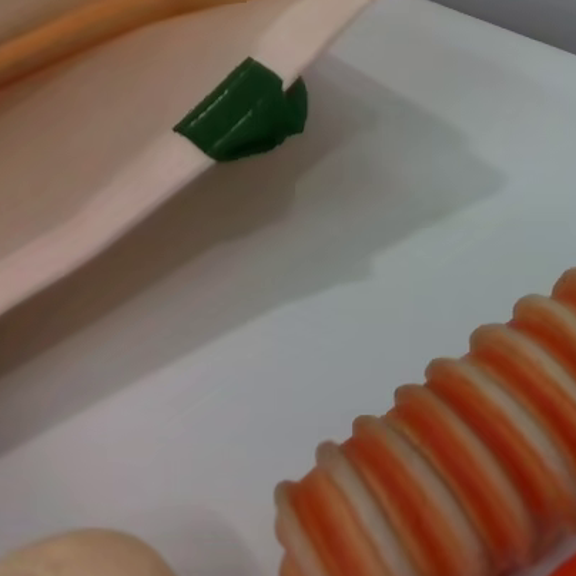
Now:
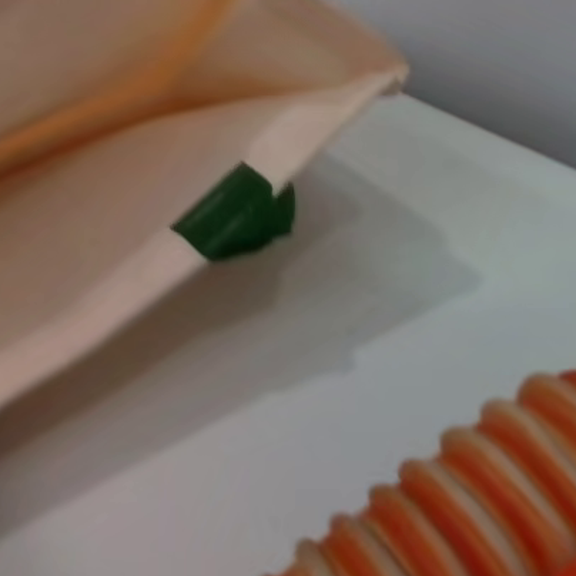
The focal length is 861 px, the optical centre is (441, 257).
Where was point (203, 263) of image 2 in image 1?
[209, 163]
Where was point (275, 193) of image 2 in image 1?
[285, 87]
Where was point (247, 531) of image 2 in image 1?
[268, 442]
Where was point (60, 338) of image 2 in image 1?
[61, 245]
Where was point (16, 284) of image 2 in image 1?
[15, 195]
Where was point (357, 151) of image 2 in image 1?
[372, 58]
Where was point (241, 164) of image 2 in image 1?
[248, 60]
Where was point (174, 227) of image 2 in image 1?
[178, 129]
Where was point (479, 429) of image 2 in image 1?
[514, 326]
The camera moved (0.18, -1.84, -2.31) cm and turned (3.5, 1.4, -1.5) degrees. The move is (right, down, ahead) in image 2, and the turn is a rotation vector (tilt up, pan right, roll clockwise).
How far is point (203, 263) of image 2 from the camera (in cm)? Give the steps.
Match in image 1: (209, 163)
Lens distortion: small
With the camera's turn undone = (209, 163) rotated by (-3.5, -1.4, 1.5) degrees = (189, 209)
Parallax in y = 209 - 263 = -54 px
Pixels from centre = 209 - 257 = -48 px
Depth = (focal length × move down - pixels from centre × move ahead) / parallax = (861 × (-1.84) - (-48) × (-2.31)) / (-54) = (-1584.24 - 110.88) / (-54) = -1695.12 / (-54) = 31.4 cm
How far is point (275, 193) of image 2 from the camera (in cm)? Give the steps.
Match in image 1: (285, 87)
Lens distortion: small
With the camera's turn undone = (285, 87) rotated by (-3.5, -1.4, 1.5) degrees = (269, 136)
Parallax in y = 136 - 193 = -57 px
Pixels from centre = 136 - 257 = -121 px
Depth = (focal length × move down - pixels from centre × move ahead) / parallax = (861 × (-1.84) - (-121) × (-2.31)) / (-57) = (-1584.24 - 279.51) / (-57) = -1863.75 / (-57) = 32.7 cm
